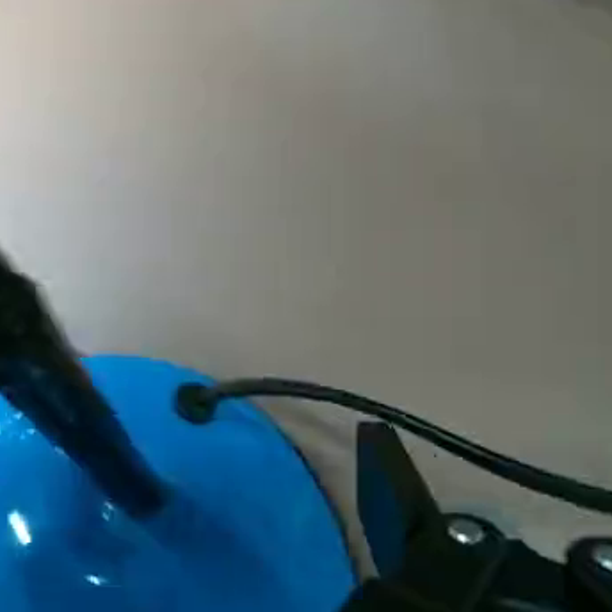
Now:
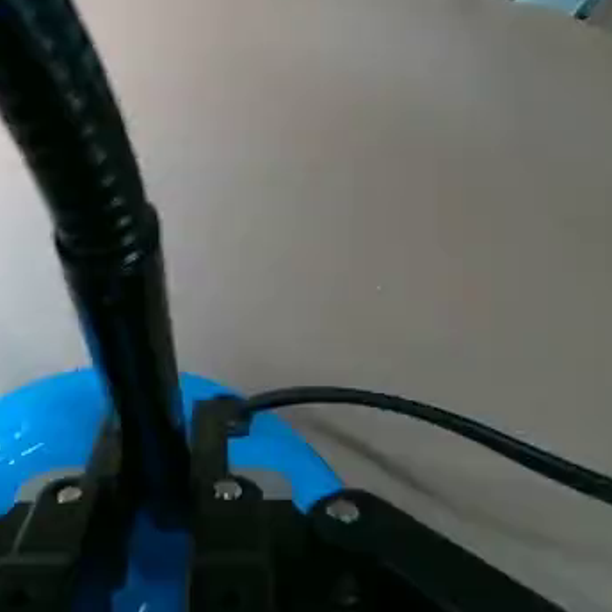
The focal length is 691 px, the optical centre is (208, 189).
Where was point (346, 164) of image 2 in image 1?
[313, 148]
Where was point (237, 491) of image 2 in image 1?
on the gripper
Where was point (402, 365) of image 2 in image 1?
[363, 347]
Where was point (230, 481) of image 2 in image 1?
on the gripper
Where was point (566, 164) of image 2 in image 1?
[528, 143]
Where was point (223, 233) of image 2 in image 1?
[193, 221]
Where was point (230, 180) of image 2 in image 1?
[200, 167]
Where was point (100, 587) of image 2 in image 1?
on the gripper
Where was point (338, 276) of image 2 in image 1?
[304, 261]
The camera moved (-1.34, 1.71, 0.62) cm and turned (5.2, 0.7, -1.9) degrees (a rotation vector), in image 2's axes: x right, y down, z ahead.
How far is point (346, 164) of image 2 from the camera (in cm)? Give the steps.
Match in image 1: (313, 148)
Lens distortion: small
With the camera's turn undone = (313, 148) rotated by (-5.2, -0.7, 1.9) degrees = (305, 214)
Shift in y = 214 - 164 = 50 px
Pixels from centre = 214 - 189 = 25 px
Depth = (focal length * move down - pixels from centre * move ahead) / shift = (691 * 1.71 - 25 * 0.62) / 50 = (1181.61 - 15.5) / 50 = 1166.11 / 50 = 23.3 cm
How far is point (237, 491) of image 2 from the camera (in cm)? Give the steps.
Match in image 1: it moves with the camera, so can't triangulate
Depth by eye ≈ 10.7 cm
